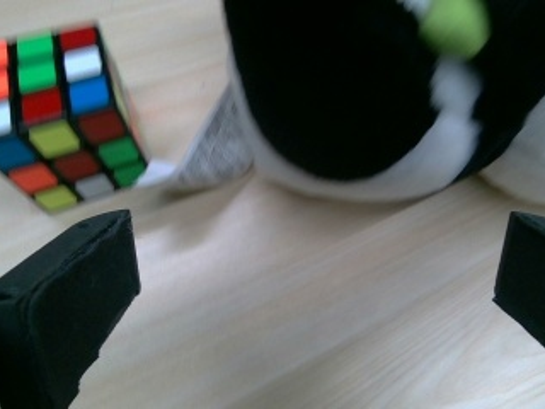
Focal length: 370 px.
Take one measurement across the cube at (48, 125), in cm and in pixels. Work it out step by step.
Actual size ~ 7.8 cm
Opposite edges: (20, 36), (73, 204)
Size in pixels = sqrt((73 - 20)**2 + (204 - 36)**2) = 176 px
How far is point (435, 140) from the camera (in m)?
0.13
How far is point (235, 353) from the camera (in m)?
0.16
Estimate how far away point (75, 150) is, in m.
0.16
